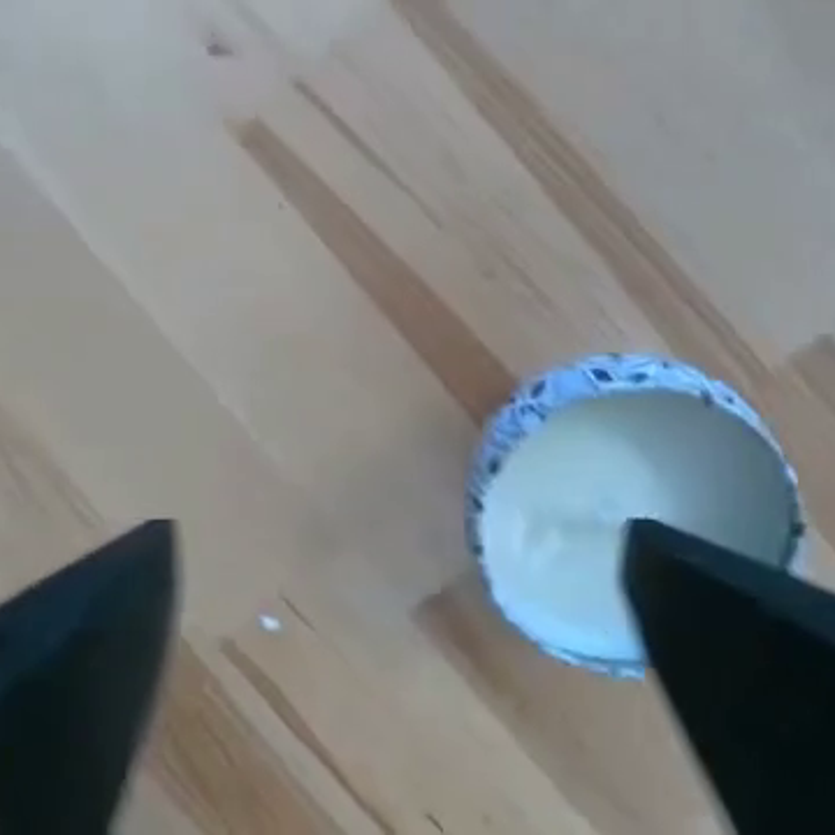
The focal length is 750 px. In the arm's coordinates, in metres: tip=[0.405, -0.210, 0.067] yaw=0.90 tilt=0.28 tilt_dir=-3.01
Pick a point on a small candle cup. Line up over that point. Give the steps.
Small candle cup: pixel (571, 516)
Spot straight below the gripper: (450, 448)
Error right in the image: about 0.026 m
Error up in the image: about -0.007 m
Image right, in the arm's axes = (cos(yaw), sin(yaw)) = (cos(0.90), sin(0.90)) = (0.622, 0.783)
Image up, in the arm's axes = (-sin(yaw), cos(yaw)) = (-0.783, 0.622)
Move = error right * image right + error up * image up = 0.026 * (0.622, 0.783) + (-0.007) * (-0.783, 0.622) = (0.022, 0.016) m
Goal = tip + move = (0.405, -0.210) + (0.022, 0.016) = (0.427, -0.194) m
Distance to move = sqrt(0.022^2 + 0.016^2) = 0.027 m
Lined up already (within 0.02 m)? 0.027 >= 0.02, so no
